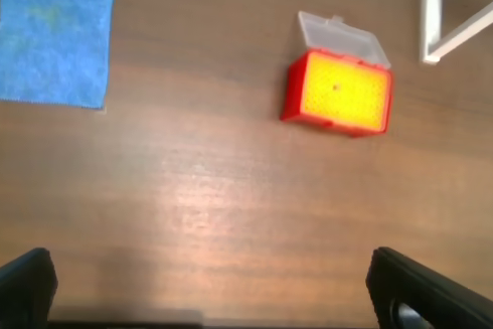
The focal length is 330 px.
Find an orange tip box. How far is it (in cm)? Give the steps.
Location: (338, 89)
Edge pixels: (290, 66), (391, 85)
Apparent size = √((391 - 290)² + (85 - 66)²) = 103 px
Real size ≈ 13.5 cm
Distance = focal length · real size / apparent size = 330 · 13.5 / 103 = 43.3 cm
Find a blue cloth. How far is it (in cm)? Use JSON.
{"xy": [47, 50], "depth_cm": 39.3}
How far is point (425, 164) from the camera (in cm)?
49.4
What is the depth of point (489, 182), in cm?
51.6
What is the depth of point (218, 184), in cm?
42.4
